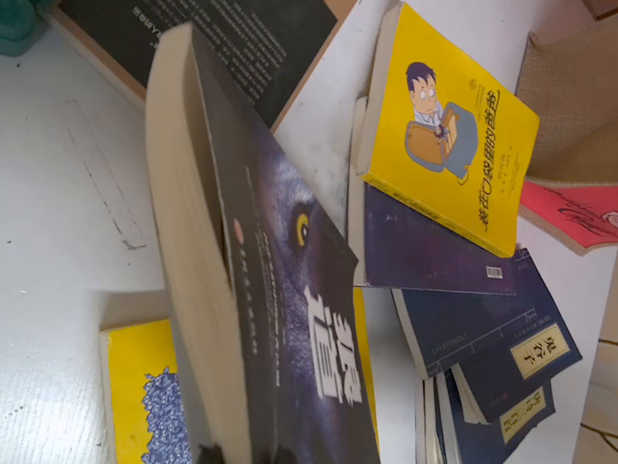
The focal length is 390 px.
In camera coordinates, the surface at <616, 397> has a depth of 722 millimetres.
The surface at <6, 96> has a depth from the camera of 190 millimetres.
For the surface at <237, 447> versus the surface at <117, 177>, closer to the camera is the surface at <237, 447>.
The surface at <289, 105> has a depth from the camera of 282 millimetres.
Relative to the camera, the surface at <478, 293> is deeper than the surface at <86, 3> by 222 millimetres.
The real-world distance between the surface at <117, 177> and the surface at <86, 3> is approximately 89 millimetres.
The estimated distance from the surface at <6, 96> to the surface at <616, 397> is 908 millimetres.
